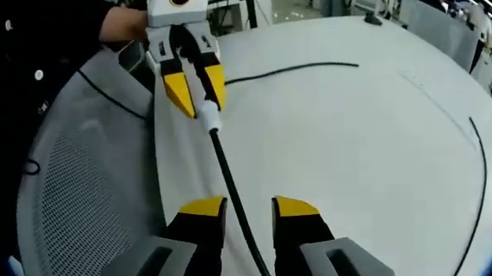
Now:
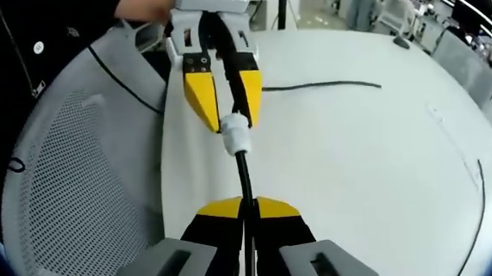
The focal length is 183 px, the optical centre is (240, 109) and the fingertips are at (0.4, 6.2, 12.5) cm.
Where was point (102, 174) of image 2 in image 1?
[105, 183]
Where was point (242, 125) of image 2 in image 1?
[213, 109]
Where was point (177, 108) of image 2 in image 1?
[166, 113]
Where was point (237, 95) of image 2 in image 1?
[206, 86]
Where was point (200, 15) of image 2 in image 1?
[169, 29]
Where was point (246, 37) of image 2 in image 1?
[208, 40]
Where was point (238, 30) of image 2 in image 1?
[201, 35]
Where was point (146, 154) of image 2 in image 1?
[142, 157]
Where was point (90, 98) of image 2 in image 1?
[87, 114]
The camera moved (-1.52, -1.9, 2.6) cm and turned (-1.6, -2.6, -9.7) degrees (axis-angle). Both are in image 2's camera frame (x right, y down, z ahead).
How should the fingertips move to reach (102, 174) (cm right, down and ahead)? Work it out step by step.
Match in image 1: (105, 183)
Lens distortion: too large to triangulate
Depth by eye ≈ 15.4 cm
Right of the camera ≈ -15.6 cm
Down from the camera ≈ 7.4 cm
Offset = (right, down, depth) - fingertips = (-15.6, 7.4, 15.4) - (0.4, 6.2, 12.5) = (-16.0, 1.2, 2.9) cm
Between the fingers? no
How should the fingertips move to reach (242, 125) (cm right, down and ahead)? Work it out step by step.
Match in image 1: (213, 109)
Lens distortion: small
Without the rotation = (213, 109) rotated by (1.6, 2.6, 9.7) degrees = (222, 100)
Shift in y = 100 - 125 = -25 px
Pixels from centre = 100 - 109 = -9 px
Depth = (focal length · move down - pixels from centre · move ahead) / shift = (183 · (-1.9) - (-9) · 2.6) / (-25) = (-347.7 - (-23.4)) / (-25) = -324.3 / (-25) = 13.0 cm
Right of the camera = (x - centre x) · depth / focal length = (242 - 240) · 13.0 / 183 = 0.1 cm
Down from the camera = (y - centre y) · depth / focal length = (125 - 109) · 13.0 / 183 = 1.1 cm
Offset = (right, down, depth) - fingertips = (0.1, 1.1, 13.0) - (0.4, 6.2, 12.5) = (-0.3, -5.1, 0.5) cm
Between the fingers? no
